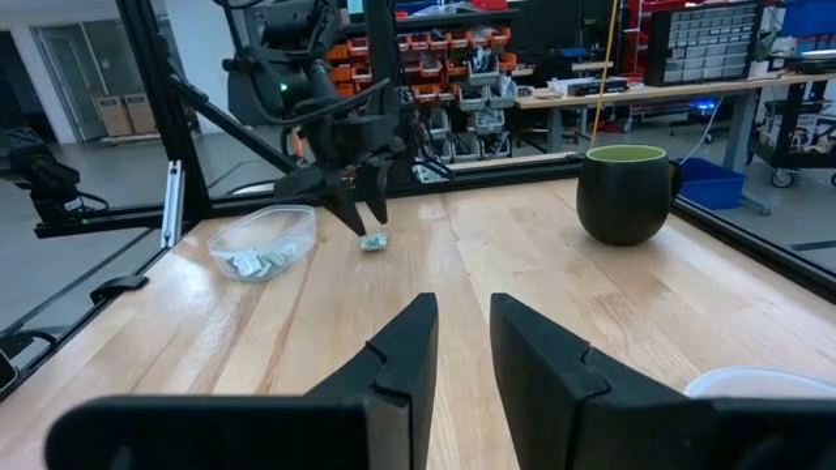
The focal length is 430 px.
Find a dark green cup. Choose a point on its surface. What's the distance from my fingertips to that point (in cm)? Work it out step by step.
Where the fingertips would meet: pixel (460, 310), depth ≈ 10.9 cm
Dark green cup: pixel (631, 178), depth ≈ 45.6 cm
Ahead = object depth - fingertip depth = 45.6 - 10.9 = 34.7 cm
Right of the fingertips ≈ 21.8 cm
Down from the fingertips ≈ -8.3 cm
Distance = √(ahead² + right² + down²) = √(34.7² + 21.8² + (-8.3)²) = 41.8 cm
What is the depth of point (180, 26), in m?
4.925
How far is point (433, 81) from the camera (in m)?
2.349
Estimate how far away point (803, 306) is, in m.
0.368
